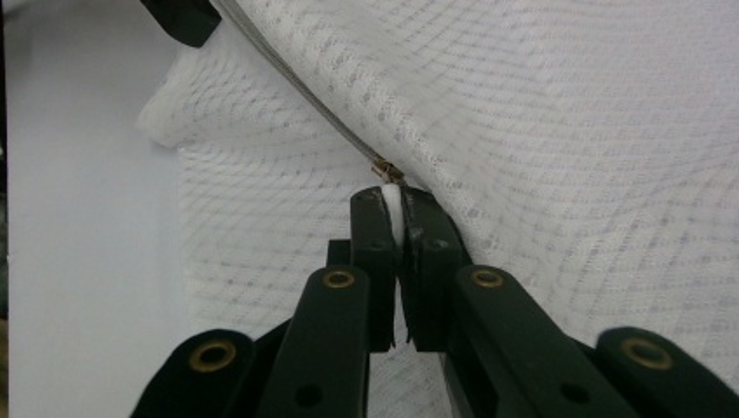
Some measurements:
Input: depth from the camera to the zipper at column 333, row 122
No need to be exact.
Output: approx. 113 mm
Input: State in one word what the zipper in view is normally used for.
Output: Fastening
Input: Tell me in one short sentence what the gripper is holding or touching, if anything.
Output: The gripper is pinching a piece of white mesh fabric.
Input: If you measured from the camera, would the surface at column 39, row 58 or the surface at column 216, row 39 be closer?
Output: the surface at column 216, row 39
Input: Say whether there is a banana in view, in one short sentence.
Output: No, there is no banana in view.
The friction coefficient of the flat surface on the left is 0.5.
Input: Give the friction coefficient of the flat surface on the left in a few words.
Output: 0.5
